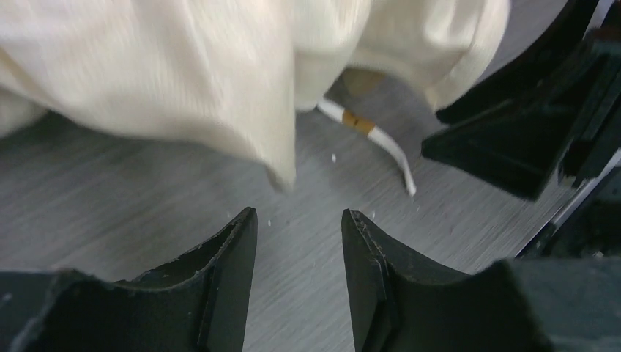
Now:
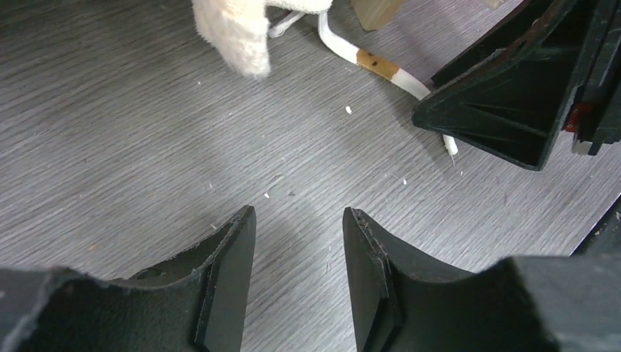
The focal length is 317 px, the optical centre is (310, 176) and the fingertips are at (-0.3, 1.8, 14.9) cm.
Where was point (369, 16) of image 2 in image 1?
[355, 84]
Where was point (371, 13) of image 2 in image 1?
[356, 82]
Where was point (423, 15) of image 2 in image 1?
[395, 85]
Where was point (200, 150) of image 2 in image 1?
[221, 188]
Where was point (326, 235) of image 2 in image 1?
[312, 254]
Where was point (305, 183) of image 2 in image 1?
[298, 214]
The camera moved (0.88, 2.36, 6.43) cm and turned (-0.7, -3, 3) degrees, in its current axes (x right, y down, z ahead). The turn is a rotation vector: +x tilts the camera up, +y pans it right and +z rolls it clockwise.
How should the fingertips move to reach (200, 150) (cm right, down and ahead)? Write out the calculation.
Same point in image 1: (221, 188)
Lens distortion: small
Without the rotation = (221, 188) rotated by (0.7, 3, -3) degrees = (239, 188)
Parallax in x = 239 - 200 = 39 px
Pixels from centre = 239 - 310 = -71 px
Depth = (focal length * move right - pixels from centre * move ahead) / parallax = (317 * 0.88 - (-71) * 6.43) / 39 = (278.96 - (-456.53)) / 39 = 735.49 / 39 = 18.9 cm
Right of the camera = (x - centre x) * depth / focal length = (200 - 310) * 18.9 / 317 = -6.6 cm
Down from the camera = (y - centre y) * depth / focal length = (150 - 176) * 18.9 / 317 = -1.6 cm
From the fingertips = (right, down, depth) - fingertips = (-6.6, -1.6, 18.9) - (-0.3, 1.8, 14.9) = (-6.3, -3.4, 4.0) cm
Between the fingers? no
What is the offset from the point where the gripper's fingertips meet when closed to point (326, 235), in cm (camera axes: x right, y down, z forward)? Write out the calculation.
Same point in image 1: (312, 254)
Lens distortion: small
Without the rotation = (312, 254) rotated by (0.7, 3, -3) degrees = (333, 249)
Parallax in y = 249 - 235 = 14 px
Pixels from centre = 249 - 176 = 73 px
Depth = (focal length * move down - pixels from centre * move ahead) / parallax = (317 * 2.36 - 73 * 6.43) / 14 = (748.12 - 469.39) / 14 = 278.73 / 14 = 19.9 cm
Right of the camera = (x - centre x) * depth / focal length = (326 - 310) * 19.9 / 317 = 1.0 cm
Down from the camera = (y - centre y) * depth / focal length = (235 - 176) * 19.9 / 317 = 3.7 cm
From the fingertips = (right, down, depth) - fingertips = (1.0, 3.7, 19.9) - (-0.3, 1.8, 14.9) = (1.3, 1.9, 5.0) cm
Between the fingers? no
